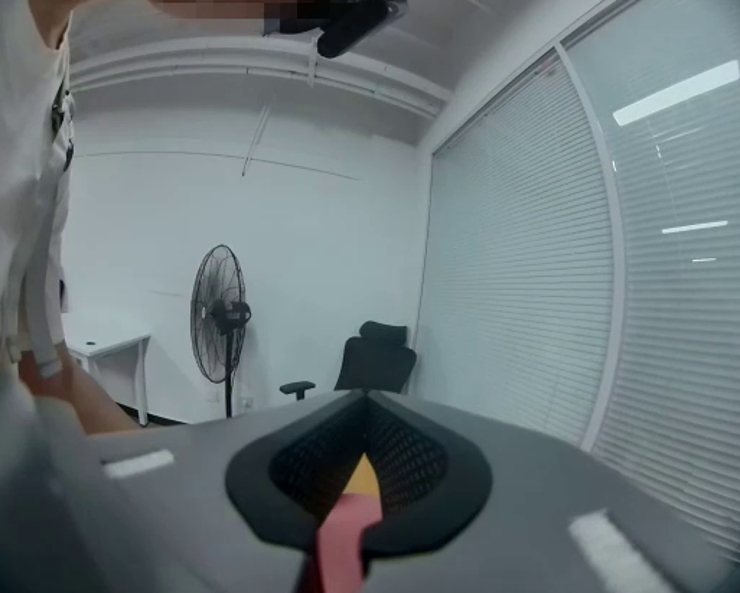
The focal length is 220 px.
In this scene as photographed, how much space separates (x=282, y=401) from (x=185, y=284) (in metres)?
1.12

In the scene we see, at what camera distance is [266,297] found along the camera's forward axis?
4.767 feet

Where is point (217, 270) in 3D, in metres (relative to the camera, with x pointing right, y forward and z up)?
(-1.028, 1.279, 0.167)

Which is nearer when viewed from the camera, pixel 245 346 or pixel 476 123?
pixel 476 123

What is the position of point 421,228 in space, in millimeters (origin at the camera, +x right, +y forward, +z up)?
(379, 1517, 491)

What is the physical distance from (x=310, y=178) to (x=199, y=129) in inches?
43.41

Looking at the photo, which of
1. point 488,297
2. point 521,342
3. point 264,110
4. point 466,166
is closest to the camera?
point 521,342

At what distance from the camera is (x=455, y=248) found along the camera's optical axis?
3.806ft

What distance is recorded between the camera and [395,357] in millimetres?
1411

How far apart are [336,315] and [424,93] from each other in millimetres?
1827

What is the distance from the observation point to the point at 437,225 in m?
1.35

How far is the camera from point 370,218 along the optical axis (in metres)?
1.63

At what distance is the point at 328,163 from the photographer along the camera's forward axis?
5.045 ft

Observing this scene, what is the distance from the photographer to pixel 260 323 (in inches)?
56.93

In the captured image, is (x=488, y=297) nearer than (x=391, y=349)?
Yes

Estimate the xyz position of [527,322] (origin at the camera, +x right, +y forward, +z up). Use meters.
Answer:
(0.574, 0.699, -0.100)

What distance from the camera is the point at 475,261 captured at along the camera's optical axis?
999 millimetres

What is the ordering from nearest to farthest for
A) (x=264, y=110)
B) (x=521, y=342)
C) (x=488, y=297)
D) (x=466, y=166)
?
(x=521, y=342)
(x=488, y=297)
(x=466, y=166)
(x=264, y=110)

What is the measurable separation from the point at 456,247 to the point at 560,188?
24.22 inches

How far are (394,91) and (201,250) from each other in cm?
184.2

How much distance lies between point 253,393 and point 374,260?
53.54 inches

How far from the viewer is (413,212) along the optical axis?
1702 millimetres
